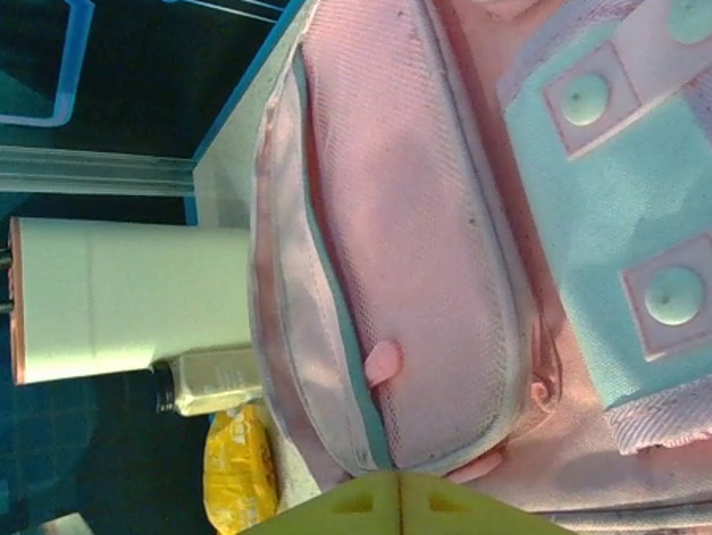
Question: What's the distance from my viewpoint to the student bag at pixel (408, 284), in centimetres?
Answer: About 23.3 centimetres.

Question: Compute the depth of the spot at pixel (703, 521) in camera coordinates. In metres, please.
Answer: About 0.140 metres from the camera.

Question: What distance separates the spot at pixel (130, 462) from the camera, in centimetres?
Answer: About 72.7 centimetres from the camera.

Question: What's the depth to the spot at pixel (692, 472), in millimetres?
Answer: Roughly 142 millimetres from the viewpoint.

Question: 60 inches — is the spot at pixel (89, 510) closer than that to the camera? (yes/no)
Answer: yes

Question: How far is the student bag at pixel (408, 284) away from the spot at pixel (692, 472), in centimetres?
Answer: ~11.7 centimetres

